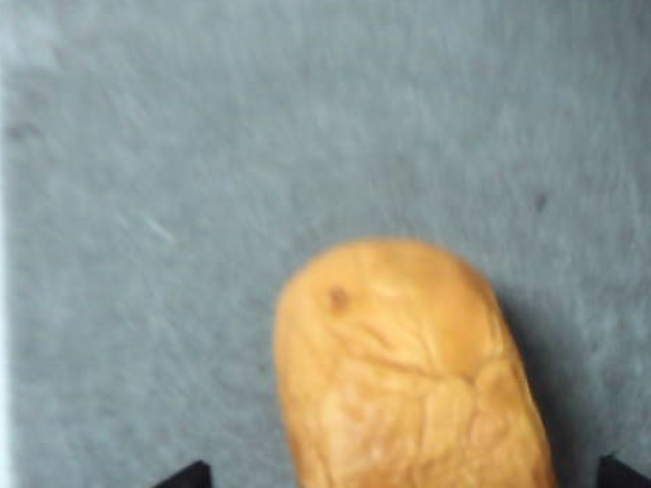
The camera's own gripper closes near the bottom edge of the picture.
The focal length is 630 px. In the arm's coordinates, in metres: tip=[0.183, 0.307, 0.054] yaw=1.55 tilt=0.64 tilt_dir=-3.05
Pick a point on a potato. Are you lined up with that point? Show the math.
Potato: pixel (420, 457)
Spot straight below the gripper: (408, 480)
Offset right in the image ≈ 0.003 m
Offset up in the image ≈ 0.003 m
Image right, in the arm's axes = (cos(yaw), sin(yaw)) = (cos(1.55), sin(1.55)) = (0.021, 1.000)
Image up, in the arm's axes = (-sin(yaw), cos(yaw)) = (-1.000, 0.021)
Move = offset right * image right + offset up * image up = 0.003 * (0.021, 1.000) + 0.003 * (-1.000, 0.021) = (-0.003, 0.003) m
New position = tip + move = (0.183, 0.307) + (-0.003, 0.003) = (0.180, 0.310) m
Length of the move = sqrt((-0.003)^2 + 0.003^2) = 0.004 m
Lined up (within 0.02 m)? 0.004 < 0.02, so yes
